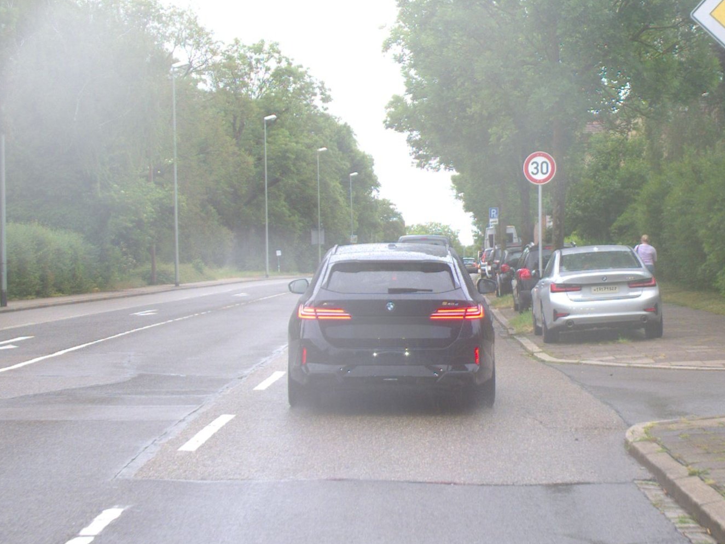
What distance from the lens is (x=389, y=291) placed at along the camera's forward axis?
52.4 ft

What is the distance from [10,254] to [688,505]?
49700 millimetres

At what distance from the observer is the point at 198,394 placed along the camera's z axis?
18000 mm

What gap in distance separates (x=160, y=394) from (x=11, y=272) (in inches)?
1651

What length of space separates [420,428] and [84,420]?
9.26ft

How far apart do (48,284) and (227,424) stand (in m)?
49.0

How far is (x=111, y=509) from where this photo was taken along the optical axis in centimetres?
1025

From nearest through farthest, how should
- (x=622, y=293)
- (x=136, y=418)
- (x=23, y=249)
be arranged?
(x=136, y=418), (x=622, y=293), (x=23, y=249)

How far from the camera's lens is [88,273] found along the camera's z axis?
70771 millimetres

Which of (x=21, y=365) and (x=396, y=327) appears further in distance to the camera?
(x=21, y=365)

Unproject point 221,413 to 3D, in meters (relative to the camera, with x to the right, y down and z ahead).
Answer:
(-1.20, 1.19, 15.95)

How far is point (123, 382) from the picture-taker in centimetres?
1930

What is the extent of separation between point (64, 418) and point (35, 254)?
4695cm

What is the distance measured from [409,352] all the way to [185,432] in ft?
8.07

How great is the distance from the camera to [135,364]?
72.3 ft

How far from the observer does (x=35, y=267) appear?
2420 inches

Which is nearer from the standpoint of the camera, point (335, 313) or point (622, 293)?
point (335, 313)

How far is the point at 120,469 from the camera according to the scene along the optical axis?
12091 millimetres

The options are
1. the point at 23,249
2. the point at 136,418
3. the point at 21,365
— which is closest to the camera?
the point at 136,418

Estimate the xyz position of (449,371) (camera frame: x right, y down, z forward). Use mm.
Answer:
(740, 841, 15945)

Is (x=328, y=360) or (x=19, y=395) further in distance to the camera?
(x=19, y=395)

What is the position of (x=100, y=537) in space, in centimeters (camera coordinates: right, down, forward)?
(-131, 131, 937)

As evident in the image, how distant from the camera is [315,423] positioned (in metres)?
15.6
